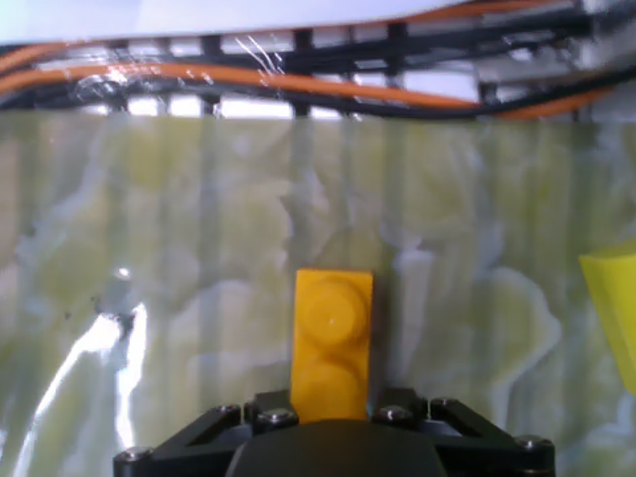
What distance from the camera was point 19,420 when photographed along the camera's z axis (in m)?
0.273

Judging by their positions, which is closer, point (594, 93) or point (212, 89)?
point (594, 93)

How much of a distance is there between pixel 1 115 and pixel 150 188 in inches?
2.43

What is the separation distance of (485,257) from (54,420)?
204mm

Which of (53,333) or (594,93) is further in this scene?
(53,333)

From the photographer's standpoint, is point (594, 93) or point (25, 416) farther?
point (25, 416)

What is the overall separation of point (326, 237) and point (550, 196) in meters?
0.098

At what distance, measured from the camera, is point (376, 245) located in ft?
0.855

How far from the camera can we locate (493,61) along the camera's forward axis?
0.248m

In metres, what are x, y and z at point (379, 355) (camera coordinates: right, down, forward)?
(0.027, 0.052, 0.263)

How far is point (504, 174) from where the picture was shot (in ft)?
0.836

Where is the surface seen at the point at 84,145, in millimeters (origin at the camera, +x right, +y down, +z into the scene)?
(-100, -40, 261)

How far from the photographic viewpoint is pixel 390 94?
0.824 feet

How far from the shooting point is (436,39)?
0.248 m

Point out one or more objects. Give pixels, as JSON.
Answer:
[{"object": "orange two-stud brick", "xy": [331, 330]}]

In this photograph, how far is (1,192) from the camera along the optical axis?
10.27 inches

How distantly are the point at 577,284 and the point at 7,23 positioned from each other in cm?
26.7

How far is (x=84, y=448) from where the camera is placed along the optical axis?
0.274m
